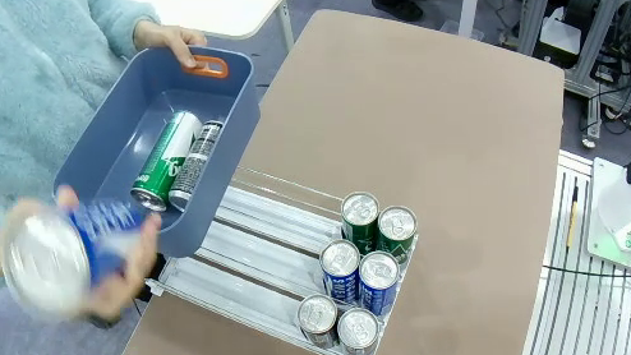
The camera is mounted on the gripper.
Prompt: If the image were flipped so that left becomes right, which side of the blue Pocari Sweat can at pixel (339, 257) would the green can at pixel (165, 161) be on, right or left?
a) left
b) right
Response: b

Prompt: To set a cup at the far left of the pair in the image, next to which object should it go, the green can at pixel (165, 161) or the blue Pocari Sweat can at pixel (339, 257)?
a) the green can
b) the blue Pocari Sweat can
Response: a

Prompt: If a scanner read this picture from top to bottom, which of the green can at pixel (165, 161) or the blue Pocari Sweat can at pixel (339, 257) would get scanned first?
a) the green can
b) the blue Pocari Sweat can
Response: a

